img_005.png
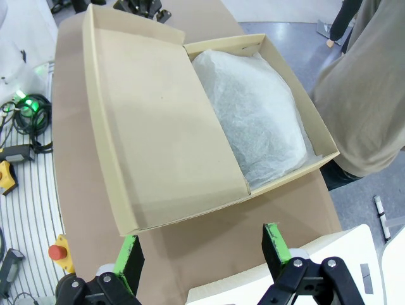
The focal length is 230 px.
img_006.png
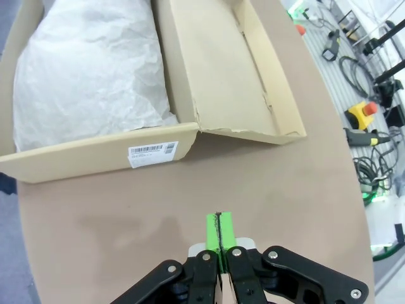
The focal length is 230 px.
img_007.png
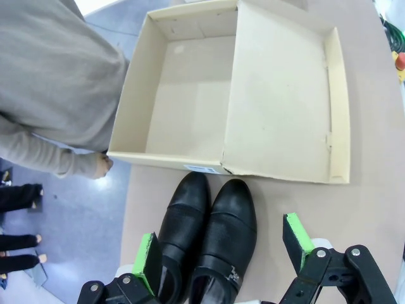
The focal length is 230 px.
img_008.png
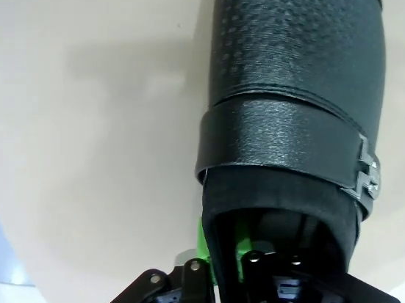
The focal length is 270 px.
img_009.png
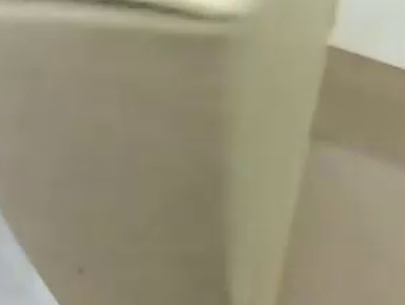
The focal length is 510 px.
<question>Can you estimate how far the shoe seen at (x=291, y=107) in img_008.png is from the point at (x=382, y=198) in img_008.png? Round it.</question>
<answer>The shoe seen at (x=291, y=107) in img_008.png lies at a distance from the point at (x=382, y=198) in img_008.png of about 0.21 meters.</answer>
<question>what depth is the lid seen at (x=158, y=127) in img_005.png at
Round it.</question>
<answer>Relative to the camera, the lid seen at (x=158, y=127) in img_005.png sits at a depth of 0.30 meters.</answer>
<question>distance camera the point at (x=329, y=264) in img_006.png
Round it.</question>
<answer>Seen from the camera, the point at (x=329, y=264) in img_006.png lies at a depth of 0.35 meters.</answer>
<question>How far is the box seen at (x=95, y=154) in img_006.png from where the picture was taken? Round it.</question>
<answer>From the lens, the box seen at (x=95, y=154) in img_006.png is about 0.21 meters away.</answer>
